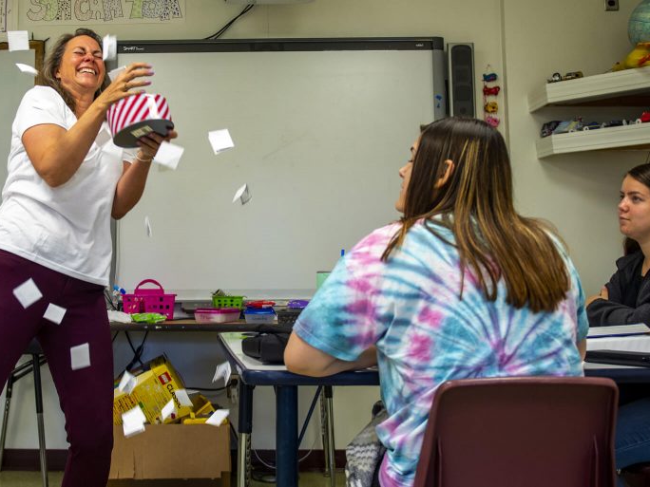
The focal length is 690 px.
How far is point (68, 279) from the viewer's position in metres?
1.65

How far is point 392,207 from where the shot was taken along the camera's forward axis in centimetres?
333

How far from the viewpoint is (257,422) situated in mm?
3281

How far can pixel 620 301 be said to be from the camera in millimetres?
2136

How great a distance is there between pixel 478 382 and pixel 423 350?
11cm

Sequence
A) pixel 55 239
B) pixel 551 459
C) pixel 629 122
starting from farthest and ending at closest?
pixel 629 122, pixel 55 239, pixel 551 459

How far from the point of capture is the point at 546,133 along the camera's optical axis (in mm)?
3295

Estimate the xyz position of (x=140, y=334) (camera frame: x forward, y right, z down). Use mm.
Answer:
(3259, -885, 437)

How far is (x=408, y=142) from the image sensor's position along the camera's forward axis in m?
3.32

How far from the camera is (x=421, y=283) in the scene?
105 centimetres

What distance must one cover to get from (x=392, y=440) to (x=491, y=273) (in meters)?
0.30

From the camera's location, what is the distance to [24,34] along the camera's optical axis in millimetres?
2177

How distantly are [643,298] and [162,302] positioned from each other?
191cm

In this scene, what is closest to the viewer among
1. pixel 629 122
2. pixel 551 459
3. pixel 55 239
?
pixel 551 459

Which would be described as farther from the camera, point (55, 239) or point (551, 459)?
point (55, 239)

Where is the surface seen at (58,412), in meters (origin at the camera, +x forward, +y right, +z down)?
(3.19, -1.26, 0.80)

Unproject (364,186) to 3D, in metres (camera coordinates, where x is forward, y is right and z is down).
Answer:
(3.30, 0.19, -0.27)

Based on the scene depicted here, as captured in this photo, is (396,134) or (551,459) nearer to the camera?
(551,459)

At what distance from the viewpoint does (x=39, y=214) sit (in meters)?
1.63

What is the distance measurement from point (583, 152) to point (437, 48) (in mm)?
868

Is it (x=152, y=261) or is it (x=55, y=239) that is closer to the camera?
(x=55, y=239)

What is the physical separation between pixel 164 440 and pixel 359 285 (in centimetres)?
200

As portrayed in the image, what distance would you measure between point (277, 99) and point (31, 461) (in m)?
2.08
